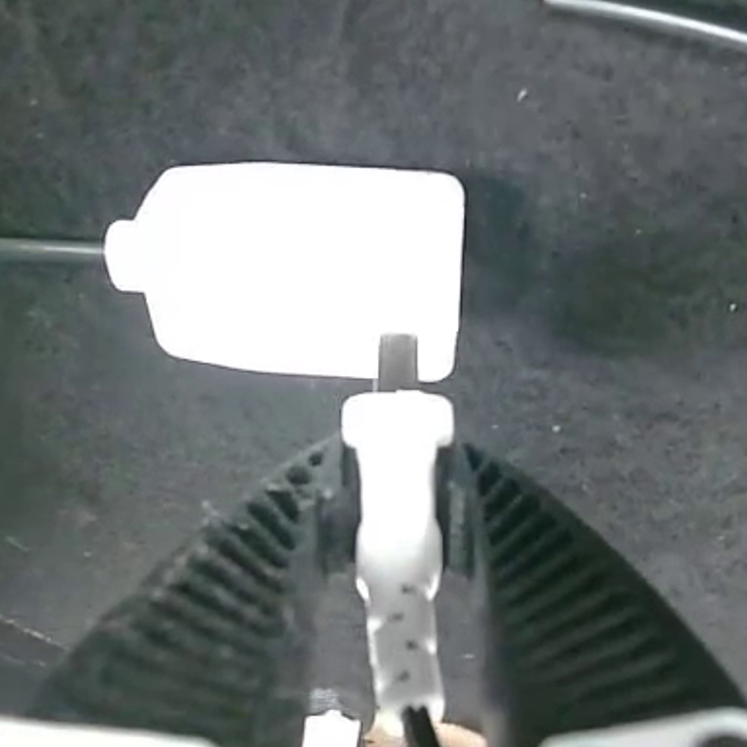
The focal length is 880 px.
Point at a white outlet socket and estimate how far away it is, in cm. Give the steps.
Position in the image: (303, 264)
Opposite edges: (105, 260), (460, 278)
Apparent size = sqrt((460 - 105)**2 + (278 - 260)**2) = 355 px
Real size ~ 5.3 cm
Depth = focal length * real size / apparent size = 880 * 5.3 / 355 = 13.1 cm
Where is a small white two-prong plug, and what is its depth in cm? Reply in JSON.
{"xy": [400, 519], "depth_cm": 12.4}
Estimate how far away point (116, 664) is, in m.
0.09
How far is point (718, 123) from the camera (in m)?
0.13
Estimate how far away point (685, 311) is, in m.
0.15
